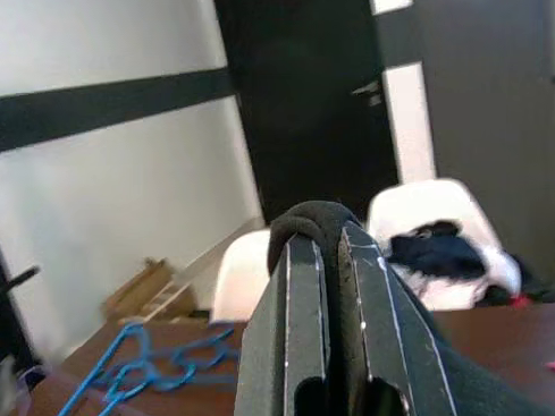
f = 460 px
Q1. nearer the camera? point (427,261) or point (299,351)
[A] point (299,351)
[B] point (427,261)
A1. [A]

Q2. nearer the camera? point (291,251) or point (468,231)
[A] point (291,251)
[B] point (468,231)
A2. [A]

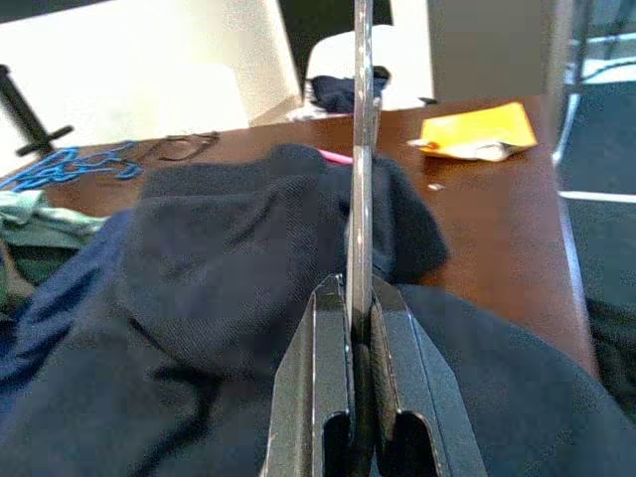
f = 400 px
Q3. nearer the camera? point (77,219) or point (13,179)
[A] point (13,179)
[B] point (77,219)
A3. [B]

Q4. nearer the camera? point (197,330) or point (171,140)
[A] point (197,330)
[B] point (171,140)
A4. [A]

